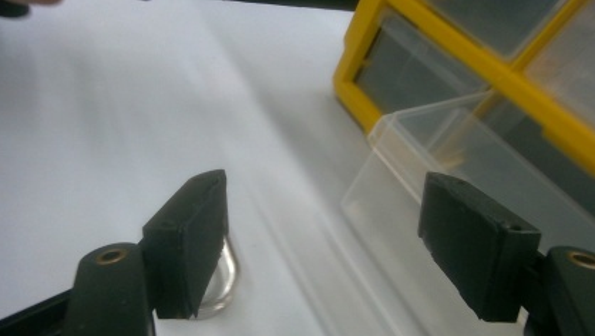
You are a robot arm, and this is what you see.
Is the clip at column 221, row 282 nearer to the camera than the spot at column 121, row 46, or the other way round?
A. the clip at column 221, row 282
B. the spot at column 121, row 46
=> A
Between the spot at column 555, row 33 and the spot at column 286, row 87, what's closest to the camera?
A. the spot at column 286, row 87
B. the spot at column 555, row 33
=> B
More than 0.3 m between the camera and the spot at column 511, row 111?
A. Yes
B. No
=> B
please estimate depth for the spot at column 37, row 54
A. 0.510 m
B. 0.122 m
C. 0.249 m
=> C
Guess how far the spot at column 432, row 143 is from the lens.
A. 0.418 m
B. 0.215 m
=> B
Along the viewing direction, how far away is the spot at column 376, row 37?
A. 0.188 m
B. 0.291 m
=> B
